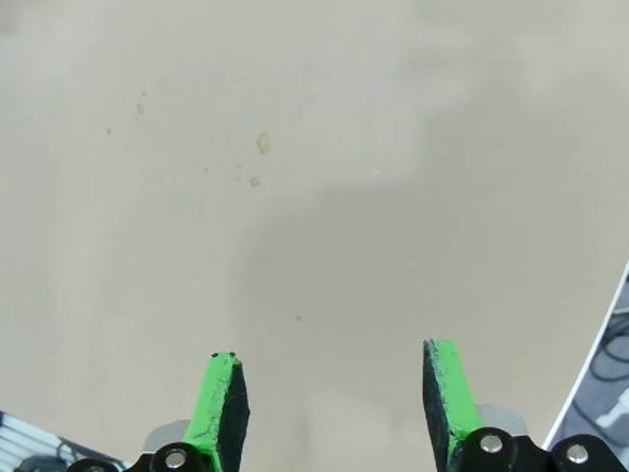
closest to lens, the spot at pixel column 366, row 18 or the spot at pixel column 363, row 326 ... spot at pixel column 366, row 18
distant one of the spot at pixel column 122, row 363, the spot at pixel column 539, row 164 ... spot at pixel column 122, row 363
distance from the spot at pixel column 196, row 250 to the spot at pixel column 269, row 100 (mm) ... 102
measured depth of the spot at pixel column 269, row 100 (mm) ... 279
est. distance the spot at pixel column 122, row 363 to the spot at pixel column 366, row 18 (mm) ... 283
viewer distance to the spot at pixel column 196, row 250 (mm) ... 317
the spot at pixel column 394, row 195 observed depth (mm) ... 286
